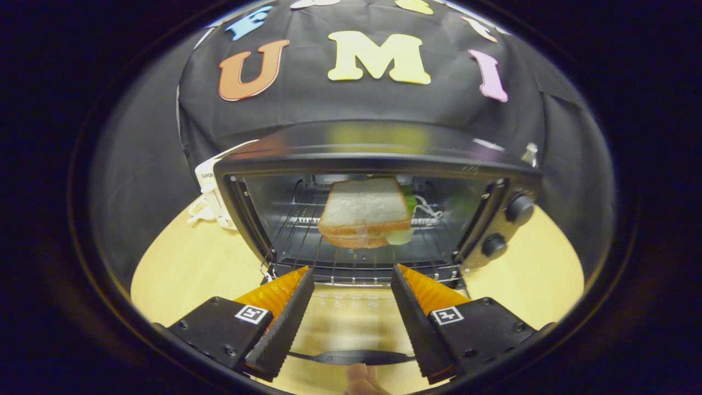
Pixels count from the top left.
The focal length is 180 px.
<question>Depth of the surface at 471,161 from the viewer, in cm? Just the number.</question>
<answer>10.6</answer>
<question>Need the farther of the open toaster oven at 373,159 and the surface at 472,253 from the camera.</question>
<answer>surface at 472,253</answer>
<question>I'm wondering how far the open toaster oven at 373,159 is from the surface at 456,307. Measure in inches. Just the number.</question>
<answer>4.5</answer>
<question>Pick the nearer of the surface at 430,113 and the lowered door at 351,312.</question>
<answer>lowered door at 351,312</answer>
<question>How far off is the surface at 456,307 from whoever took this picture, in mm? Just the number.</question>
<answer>63</answer>
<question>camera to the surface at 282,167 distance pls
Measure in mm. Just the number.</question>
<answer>116</answer>
